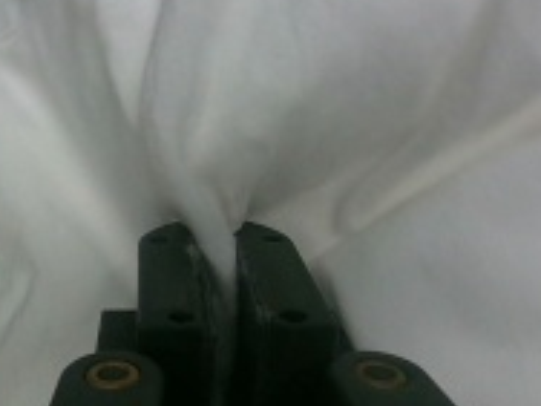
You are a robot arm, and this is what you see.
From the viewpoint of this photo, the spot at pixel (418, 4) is 4.5 in away.
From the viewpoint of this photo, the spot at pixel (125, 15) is 5.1 in away.
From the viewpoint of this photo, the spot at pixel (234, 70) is 4.6 in away.
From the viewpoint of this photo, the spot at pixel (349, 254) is 4.1 in away.
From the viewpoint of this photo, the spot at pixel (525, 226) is 3.9 in away.
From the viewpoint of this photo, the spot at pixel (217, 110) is 4.4 in away.
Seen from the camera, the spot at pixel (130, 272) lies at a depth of 4.1 in.
